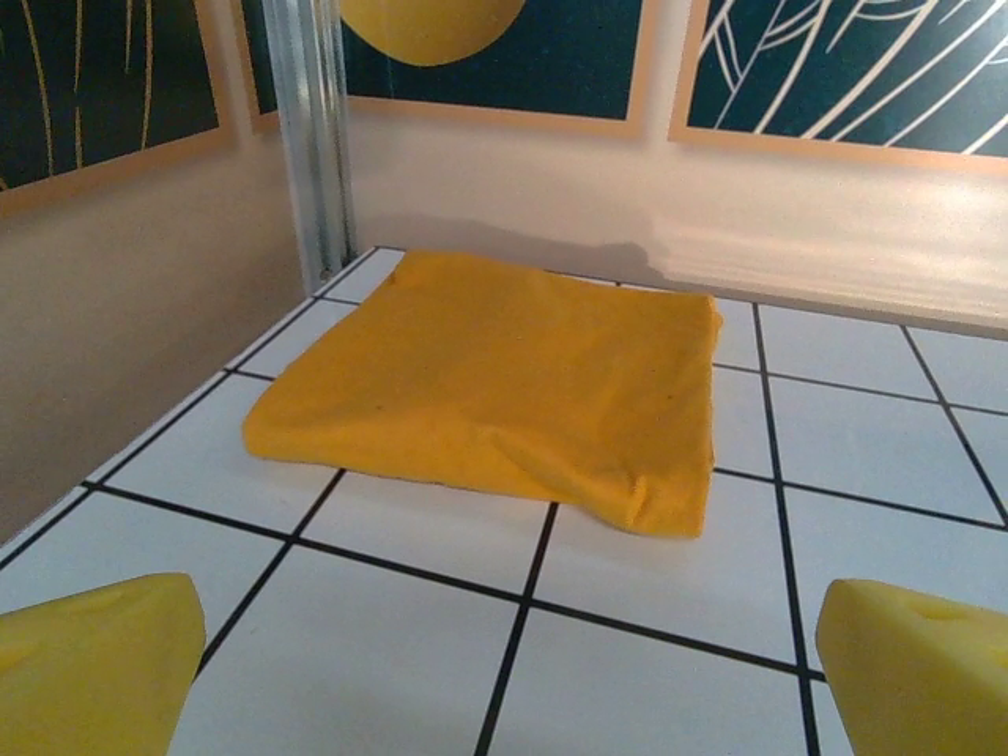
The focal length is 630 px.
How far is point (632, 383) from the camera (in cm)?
31.0
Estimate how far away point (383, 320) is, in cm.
35.7
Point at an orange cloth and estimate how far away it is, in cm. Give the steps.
Pixel: (481, 374)
Opposite edges: (308, 351), (710, 421)
Size in the image = √((710 - 308)² + (421 - 351)²) = 408 px
Physical size ≈ 20.1 cm
Depth = focal length · physical size / size in the image = 630 · 20.1 / 408 = 31.0 cm
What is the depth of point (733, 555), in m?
0.26
